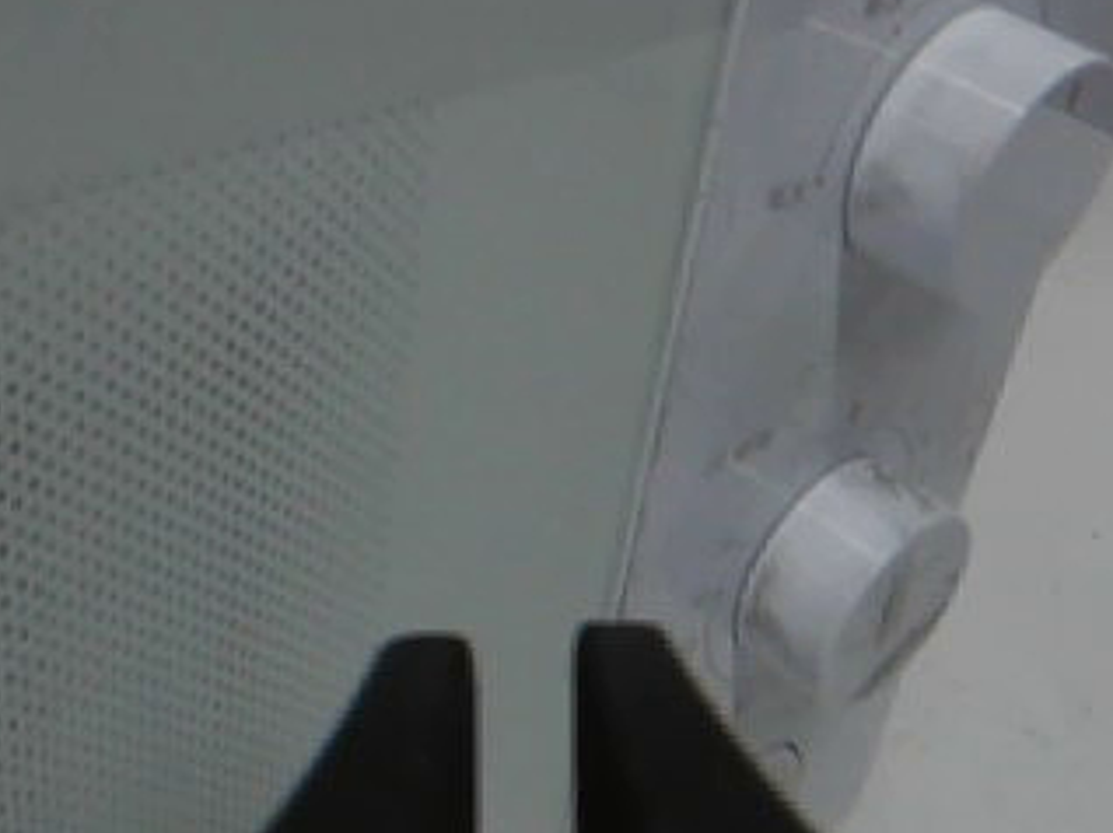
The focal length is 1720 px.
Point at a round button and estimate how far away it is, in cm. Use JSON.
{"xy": [855, 575], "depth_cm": 24.4}
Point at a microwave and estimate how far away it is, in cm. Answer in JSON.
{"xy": [148, 166], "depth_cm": 14.0}
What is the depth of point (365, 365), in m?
0.171
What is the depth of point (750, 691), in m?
0.271
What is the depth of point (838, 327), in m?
0.239
